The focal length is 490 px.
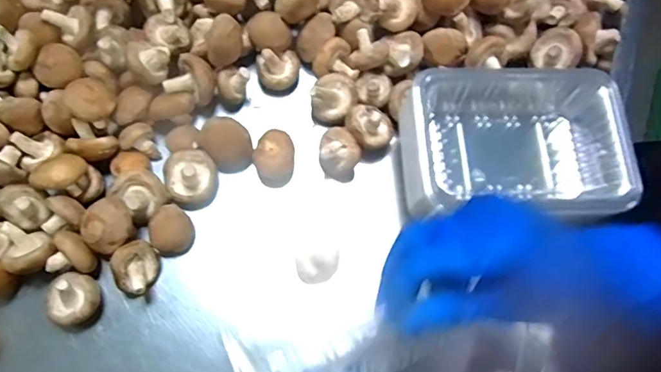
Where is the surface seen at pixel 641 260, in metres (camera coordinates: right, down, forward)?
(0.181, 0.045, 0.300)

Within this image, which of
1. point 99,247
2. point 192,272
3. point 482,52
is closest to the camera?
point 99,247

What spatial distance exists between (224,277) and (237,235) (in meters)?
0.05

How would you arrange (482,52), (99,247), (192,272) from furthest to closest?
(482,52) > (192,272) > (99,247)

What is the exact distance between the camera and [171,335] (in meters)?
0.44

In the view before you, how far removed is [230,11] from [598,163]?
0.39 metres

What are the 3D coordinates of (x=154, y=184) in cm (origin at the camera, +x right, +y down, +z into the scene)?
(-17.1, -0.1, 45.9)

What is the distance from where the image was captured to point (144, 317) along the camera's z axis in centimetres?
44.4

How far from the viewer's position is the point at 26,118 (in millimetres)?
461

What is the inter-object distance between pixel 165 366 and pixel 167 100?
257mm

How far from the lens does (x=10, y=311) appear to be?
436 millimetres

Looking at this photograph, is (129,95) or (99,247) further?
(129,95)

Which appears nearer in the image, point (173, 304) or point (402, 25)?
point (173, 304)

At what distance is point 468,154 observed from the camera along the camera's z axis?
0.47 m

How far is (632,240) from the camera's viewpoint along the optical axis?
30.7 centimetres

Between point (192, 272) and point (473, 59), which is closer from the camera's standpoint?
point (192, 272)

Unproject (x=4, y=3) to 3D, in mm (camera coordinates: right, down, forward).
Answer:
(-316, -176, 461)

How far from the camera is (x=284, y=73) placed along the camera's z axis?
1.716ft

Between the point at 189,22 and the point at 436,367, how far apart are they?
440mm

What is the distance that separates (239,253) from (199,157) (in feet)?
0.34

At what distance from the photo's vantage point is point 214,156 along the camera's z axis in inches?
18.88

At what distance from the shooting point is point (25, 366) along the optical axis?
430 mm
